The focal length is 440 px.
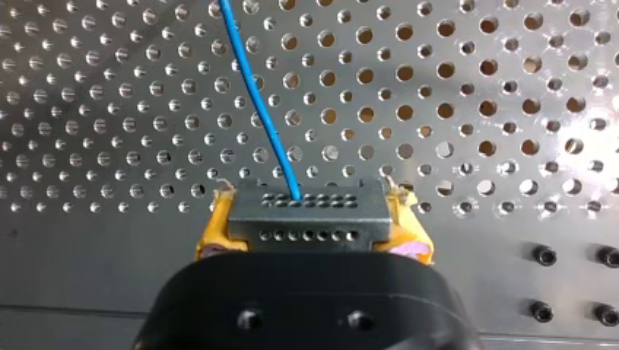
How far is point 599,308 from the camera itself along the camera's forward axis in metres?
0.237

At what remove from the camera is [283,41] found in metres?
0.241

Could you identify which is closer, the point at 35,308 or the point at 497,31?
the point at 497,31

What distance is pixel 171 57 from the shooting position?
256 mm

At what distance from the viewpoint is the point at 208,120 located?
255 mm

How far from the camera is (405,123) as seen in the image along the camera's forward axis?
235mm

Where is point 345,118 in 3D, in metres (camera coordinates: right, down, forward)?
(0.018, -0.037, 0.239)

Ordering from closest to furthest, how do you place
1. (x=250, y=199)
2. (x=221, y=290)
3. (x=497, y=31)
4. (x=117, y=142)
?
(x=221, y=290)
(x=250, y=199)
(x=497, y=31)
(x=117, y=142)

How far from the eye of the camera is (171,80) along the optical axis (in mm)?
258

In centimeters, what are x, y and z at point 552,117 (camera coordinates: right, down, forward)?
(12.4, -3.6, 22.8)

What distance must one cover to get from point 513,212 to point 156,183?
20.6 cm

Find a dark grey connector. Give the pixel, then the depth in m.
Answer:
(307, 209), 0.117 m

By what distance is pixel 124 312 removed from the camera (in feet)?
0.932

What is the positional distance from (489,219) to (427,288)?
17.8cm

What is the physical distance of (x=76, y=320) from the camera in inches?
11.50

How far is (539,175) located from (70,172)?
0.278m

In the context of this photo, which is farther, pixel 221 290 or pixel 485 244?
pixel 485 244

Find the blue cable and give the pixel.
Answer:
[260,102]

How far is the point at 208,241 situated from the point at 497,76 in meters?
0.182
